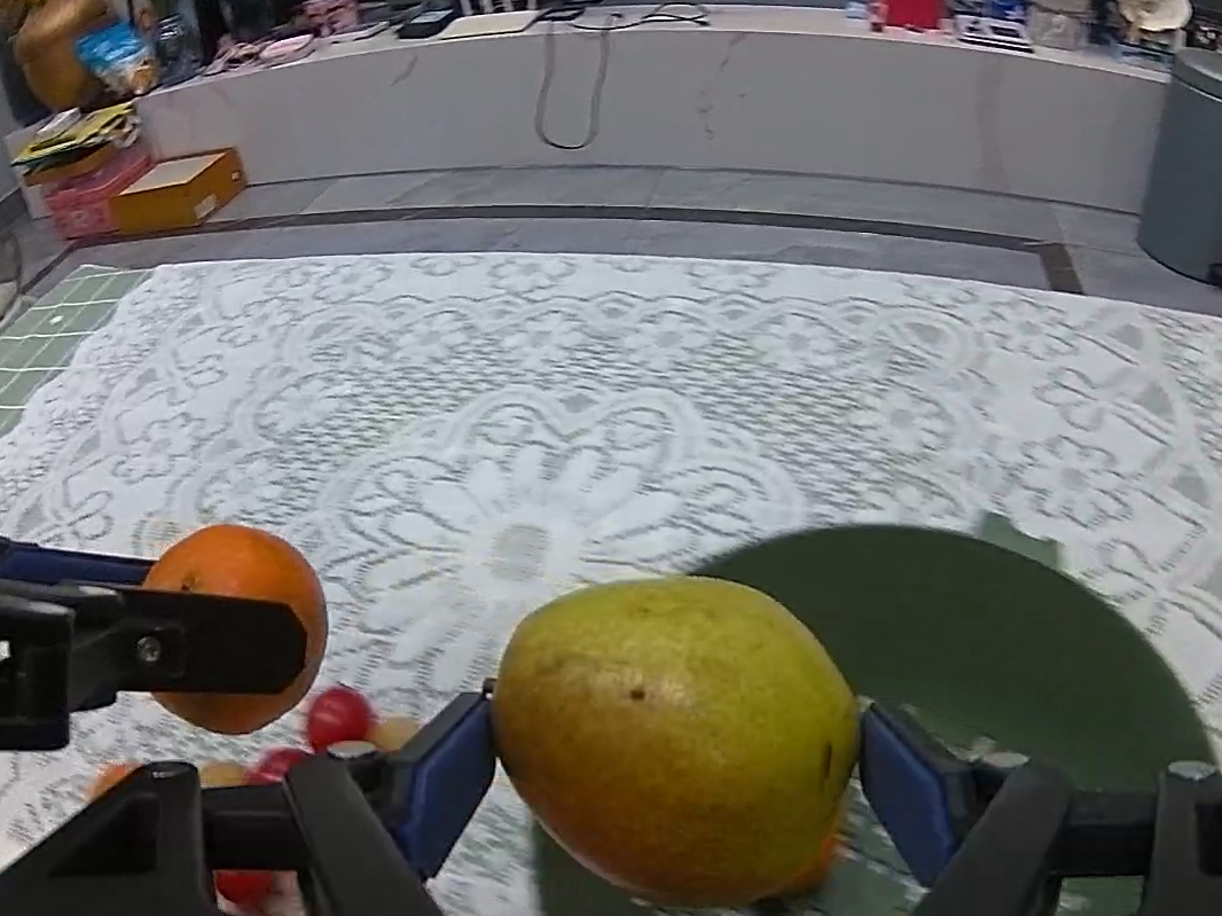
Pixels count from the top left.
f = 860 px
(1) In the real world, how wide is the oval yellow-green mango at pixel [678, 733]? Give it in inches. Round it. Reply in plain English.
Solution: Width-wise, the oval yellow-green mango at pixel [678, 733] comes in at 2 in.
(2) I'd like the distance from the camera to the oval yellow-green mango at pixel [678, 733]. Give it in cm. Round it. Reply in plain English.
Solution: The oval yellow-green mango at pixel [678, 733] sits 12 cm from the camera.
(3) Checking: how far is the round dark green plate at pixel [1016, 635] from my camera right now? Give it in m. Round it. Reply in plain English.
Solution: The round dark green plate at pixel [1016, 635] sits 0.27 m from the camera.
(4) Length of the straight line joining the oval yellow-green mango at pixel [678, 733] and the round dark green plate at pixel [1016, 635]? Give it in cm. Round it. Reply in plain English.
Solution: The actual distance between the oval yellow-green mango at pixel [678, 733] and the round dark green plate at pixel [1016, 635] is close to 19 cm.
